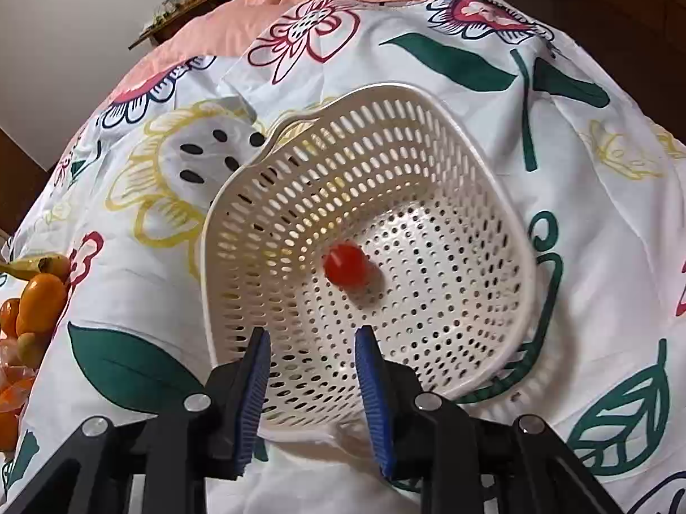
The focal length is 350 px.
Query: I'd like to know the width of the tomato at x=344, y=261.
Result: Approximately 2.8 centimeters.
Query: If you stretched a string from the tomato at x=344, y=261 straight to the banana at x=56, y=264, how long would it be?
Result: Approximately 22.2 centimeters.
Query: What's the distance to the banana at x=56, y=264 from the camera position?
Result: Approximately 22.0 centimeters.
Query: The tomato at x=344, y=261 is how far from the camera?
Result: Approximately 20.9 centimeters.
